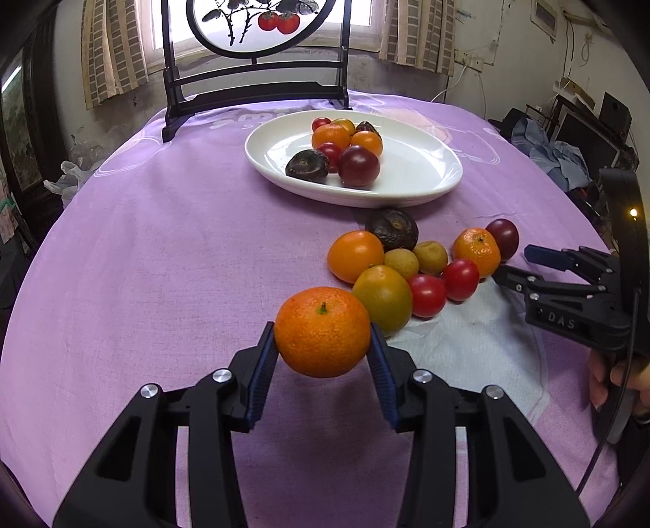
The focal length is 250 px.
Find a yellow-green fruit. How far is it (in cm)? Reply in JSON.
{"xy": [382, 290], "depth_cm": 13.1}
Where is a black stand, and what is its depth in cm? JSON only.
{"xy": [181, 109], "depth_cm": 37.3}
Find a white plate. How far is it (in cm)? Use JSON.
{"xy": [421, 169], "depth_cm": 27.4}
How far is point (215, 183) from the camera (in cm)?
24.3
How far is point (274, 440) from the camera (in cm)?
10.7
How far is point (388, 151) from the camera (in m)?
0.300
